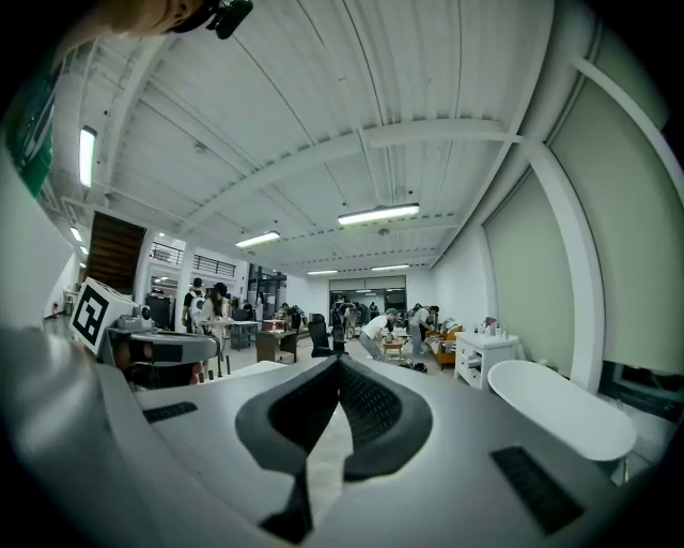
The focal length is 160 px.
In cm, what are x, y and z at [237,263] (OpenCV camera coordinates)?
(-370.0, -46.1, 518.4)

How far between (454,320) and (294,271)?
4640 mm

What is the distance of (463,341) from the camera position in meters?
1.947

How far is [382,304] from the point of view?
4998 mm

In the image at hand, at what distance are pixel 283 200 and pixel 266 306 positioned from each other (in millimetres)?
3721

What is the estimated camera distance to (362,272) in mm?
5256

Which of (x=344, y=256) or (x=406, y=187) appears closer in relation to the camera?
(x=406, y=187)

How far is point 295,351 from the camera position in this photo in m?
3.410

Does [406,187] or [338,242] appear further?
[338,242]

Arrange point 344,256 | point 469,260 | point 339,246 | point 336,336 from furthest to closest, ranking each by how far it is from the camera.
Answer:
point 344,256, point 339,246, point 336,336, point 469,260

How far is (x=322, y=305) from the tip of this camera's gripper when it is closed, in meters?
5.025

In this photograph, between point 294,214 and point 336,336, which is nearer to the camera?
point 294,214

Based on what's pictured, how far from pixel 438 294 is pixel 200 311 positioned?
563.7 cm

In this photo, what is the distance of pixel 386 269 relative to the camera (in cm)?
501.0

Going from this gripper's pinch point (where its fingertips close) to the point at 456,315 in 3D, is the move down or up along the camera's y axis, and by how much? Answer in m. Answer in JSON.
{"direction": "down", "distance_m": 0.885}

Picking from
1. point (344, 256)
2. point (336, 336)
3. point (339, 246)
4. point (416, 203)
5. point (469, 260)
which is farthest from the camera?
point (344, 256)

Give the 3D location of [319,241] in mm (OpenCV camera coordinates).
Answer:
(-537, -854, 3819)

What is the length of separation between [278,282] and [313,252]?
5.288 feet

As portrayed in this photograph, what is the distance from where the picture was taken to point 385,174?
6.087 feet

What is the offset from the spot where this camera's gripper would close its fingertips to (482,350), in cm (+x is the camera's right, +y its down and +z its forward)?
(163.5, 79.7, 129.8)

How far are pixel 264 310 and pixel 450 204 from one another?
5622mm

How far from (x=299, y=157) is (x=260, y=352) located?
10.738ft

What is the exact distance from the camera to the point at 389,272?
16.641ft

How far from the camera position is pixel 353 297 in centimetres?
520.3

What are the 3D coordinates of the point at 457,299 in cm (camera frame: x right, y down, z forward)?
(276.5, 53.1, 331.3)

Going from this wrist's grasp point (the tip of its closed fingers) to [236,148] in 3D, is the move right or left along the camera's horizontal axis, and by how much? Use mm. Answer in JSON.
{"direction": "left", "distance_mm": 1156}

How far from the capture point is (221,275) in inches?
189.14
